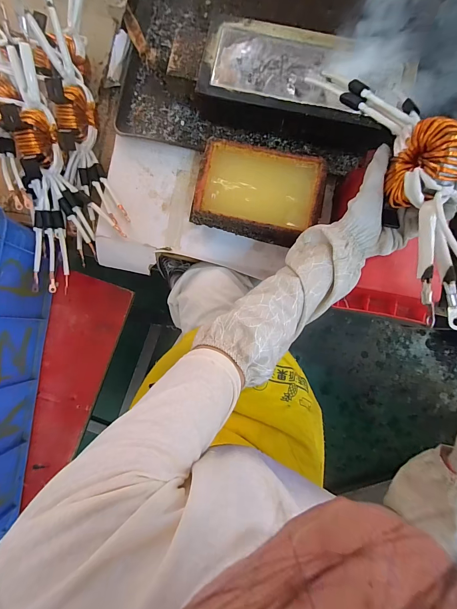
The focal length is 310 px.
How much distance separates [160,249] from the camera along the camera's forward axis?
54.8cm

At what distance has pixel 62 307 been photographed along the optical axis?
2.017 ft

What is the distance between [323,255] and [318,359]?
1048 mm

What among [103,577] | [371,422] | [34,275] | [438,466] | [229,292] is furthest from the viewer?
[371,422]

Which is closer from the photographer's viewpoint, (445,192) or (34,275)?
(445,192)

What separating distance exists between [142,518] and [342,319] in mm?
1262

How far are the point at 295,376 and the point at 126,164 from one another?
18.92 inches

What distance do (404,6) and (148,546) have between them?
2.382 ft

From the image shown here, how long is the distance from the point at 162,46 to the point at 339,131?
0.37 metres

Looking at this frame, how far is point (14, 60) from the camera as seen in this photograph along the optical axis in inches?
18.71

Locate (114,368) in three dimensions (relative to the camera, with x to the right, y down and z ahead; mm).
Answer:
(-375, 212, 1020)

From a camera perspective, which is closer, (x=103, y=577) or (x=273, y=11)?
(x=103, y=577)

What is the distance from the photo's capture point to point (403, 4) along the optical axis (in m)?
0.46

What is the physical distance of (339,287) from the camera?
1.280 feet

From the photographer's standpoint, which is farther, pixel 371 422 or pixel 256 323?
pixel 371 422

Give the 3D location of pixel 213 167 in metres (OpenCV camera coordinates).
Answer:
(-0.024, -0.224, 0.497)

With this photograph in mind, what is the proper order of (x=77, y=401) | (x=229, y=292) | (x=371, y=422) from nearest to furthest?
(x=229, y=292) < (x=77, y=401) < (x=371, y=422)

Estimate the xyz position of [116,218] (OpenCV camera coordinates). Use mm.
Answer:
(-198, -154, 548)

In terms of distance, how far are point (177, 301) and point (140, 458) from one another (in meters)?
0.33

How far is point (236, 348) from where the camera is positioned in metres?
0.34

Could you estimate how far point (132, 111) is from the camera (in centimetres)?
56.5

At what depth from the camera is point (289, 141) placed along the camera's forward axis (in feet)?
1.83

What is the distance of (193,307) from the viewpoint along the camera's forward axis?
0.49m
